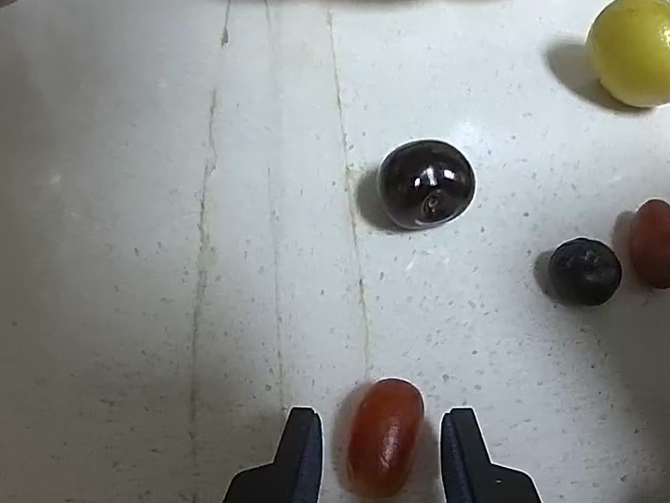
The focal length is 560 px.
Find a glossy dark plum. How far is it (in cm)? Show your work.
Pixel: (425, 187)
Opposite edges: (380, 195), (474, 172)
Apparent span = √((474 - 380)² + (195 - 172)²) = 97 px
Real span ≈ 2.9 cm
Distance from the camera = focal length · real span / apparent span = 560 · 2.9 / 97 = 16.7 cm
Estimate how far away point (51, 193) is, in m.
0.179
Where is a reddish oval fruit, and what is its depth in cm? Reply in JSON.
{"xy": [657, 243], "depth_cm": 15.8}
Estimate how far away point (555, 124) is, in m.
0.203
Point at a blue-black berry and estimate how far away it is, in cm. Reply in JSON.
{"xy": [583, 272], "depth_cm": 15.4}
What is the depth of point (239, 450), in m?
0.135
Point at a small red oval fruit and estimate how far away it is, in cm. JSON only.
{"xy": [384, 448], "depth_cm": 12.5}
